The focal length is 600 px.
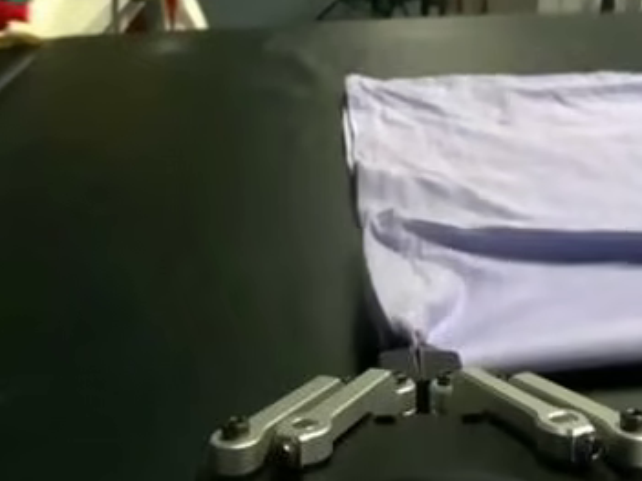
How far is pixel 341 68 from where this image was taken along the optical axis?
1.672ft

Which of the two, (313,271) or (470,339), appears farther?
(313,271)

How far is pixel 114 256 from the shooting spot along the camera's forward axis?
31.8 cm

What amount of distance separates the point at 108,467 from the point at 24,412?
0.047 meters

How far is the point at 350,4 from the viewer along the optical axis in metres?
3.472

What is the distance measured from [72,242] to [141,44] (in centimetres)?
31.8

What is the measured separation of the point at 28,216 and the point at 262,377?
19.1 cm

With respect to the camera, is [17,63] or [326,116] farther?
[17,63]

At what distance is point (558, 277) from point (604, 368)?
46 mm

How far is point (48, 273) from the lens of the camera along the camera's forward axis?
311 millimetres

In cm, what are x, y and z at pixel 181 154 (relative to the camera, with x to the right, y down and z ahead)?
(-8.9, -5.6, 40.3)

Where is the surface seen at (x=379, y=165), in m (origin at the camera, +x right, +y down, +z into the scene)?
(0.036, -0.045, 0.361)

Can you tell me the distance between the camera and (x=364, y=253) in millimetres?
290

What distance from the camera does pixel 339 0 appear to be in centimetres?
344.8

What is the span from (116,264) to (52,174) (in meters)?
0.117

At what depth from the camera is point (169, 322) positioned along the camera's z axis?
275 mm

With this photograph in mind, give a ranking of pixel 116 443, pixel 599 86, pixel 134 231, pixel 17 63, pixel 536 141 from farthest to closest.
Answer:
pixel 17 63 → pixel 599 86 → pixel 536 141 → pixel 134 231 → pixel 116 443

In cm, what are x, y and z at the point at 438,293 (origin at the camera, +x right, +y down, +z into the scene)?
(5.3, 2.4, 26.8)

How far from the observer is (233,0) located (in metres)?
3.670

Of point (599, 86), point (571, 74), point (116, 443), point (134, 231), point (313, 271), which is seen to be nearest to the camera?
point (116, 443)

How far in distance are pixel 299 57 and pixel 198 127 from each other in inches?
5.73

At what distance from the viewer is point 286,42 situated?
567 millimetres

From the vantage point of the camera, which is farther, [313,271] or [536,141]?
[536,141]
